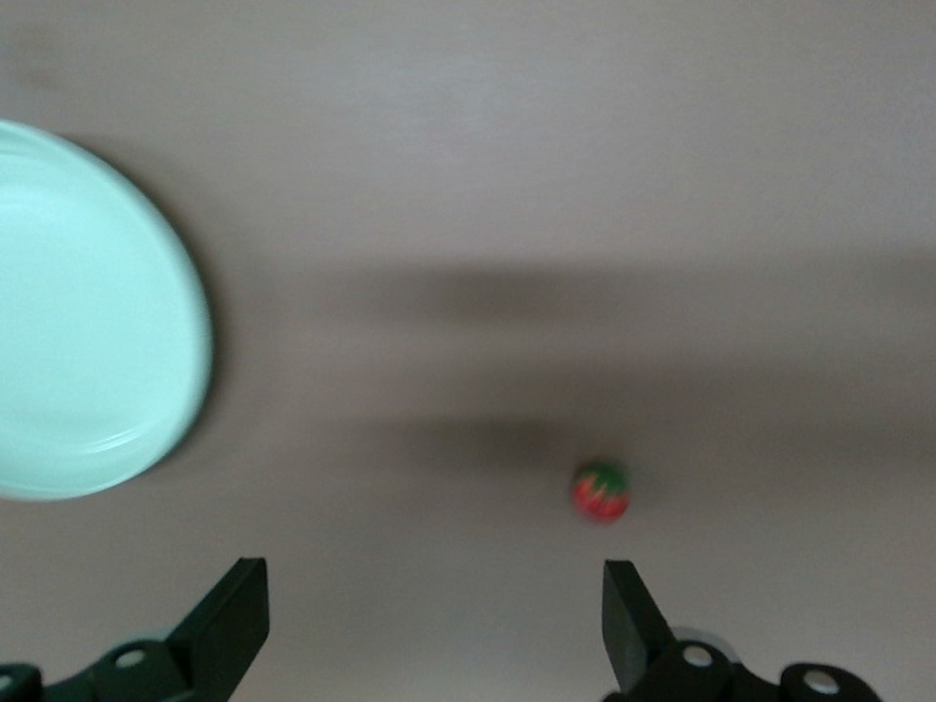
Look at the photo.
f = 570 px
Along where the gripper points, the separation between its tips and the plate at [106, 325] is 0.146 m.
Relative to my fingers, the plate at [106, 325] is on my left.
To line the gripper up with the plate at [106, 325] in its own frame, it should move 0.188 m to the left and 0.067 m up.
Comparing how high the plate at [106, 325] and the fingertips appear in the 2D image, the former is higher.
